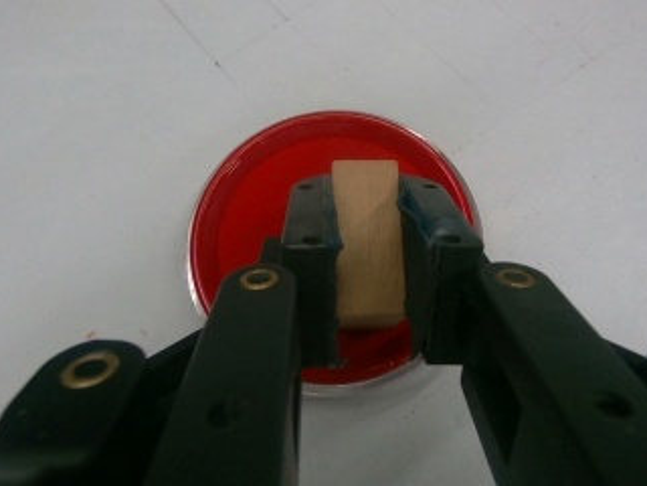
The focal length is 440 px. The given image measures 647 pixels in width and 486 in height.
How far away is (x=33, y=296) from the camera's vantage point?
5.38 inches

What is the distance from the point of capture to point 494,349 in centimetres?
7.0

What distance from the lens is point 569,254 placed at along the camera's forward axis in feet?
0.409

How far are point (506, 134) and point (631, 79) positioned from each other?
0.155 feet

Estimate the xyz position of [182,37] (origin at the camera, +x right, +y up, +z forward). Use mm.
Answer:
(-51, 75, 162)

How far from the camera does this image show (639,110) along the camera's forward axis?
0.136 meters

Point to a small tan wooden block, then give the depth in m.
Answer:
[368,244], 0.102 m

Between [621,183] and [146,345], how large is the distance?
0.491 feet

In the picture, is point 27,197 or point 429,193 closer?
point 429,193

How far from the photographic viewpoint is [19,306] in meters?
0.136

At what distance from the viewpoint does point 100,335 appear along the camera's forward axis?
5.15 inches

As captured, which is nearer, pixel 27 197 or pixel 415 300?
pixel 415 300

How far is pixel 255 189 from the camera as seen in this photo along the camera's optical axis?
0.415 ft

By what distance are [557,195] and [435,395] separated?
7.0 cm

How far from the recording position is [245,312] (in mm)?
69

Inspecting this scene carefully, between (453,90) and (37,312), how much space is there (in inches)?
5.85

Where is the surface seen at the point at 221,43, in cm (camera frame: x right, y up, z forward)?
(-3.7, 7.2, 16.0)

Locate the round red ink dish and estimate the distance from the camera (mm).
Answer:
[247, 193], 126 mm

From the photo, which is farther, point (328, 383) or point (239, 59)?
point (239, 59)
